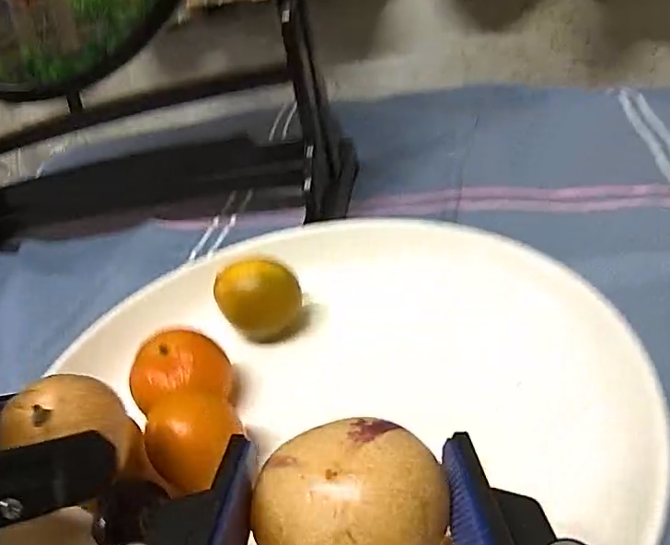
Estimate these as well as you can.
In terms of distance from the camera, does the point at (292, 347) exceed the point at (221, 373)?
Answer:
Yes.
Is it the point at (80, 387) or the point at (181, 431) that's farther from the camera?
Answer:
The point at (181, 431).
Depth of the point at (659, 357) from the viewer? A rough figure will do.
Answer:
8 inches.
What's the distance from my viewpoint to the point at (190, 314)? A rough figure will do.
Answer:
11 inches.
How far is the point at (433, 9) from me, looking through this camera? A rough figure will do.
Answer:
34 inches.
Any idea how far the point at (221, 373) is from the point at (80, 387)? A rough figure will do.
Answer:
3 inches.
